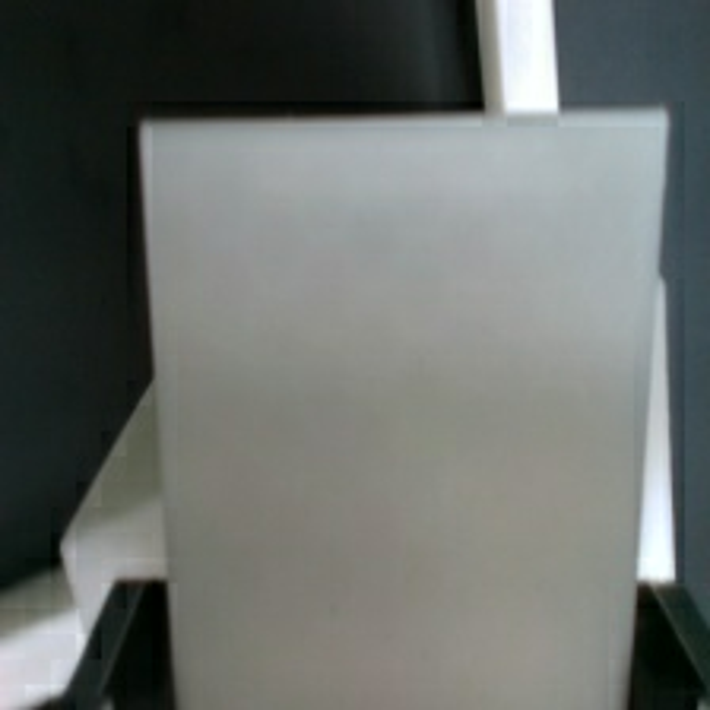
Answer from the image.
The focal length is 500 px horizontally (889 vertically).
Q: does the camera sit more than 19 centimetres from the spot at pixel (11, 613)
True or false?
A: True
Q: Given 8.6 centimetres, is the spot at pixel (90, 61) nearer the camera than that? True or false?
A: False
Q: Work out how far the spot at pixel (14, 83) is from the camera's viewpoint. Answer in cm.
A: 21
Q: Depth to the spot at pixel (274, 83), please. Answer in cm.
A: 21
Q: Is the spot at pixel (673, 36) nearer than 15 centimetres to the camera or not? True or false?
A: False
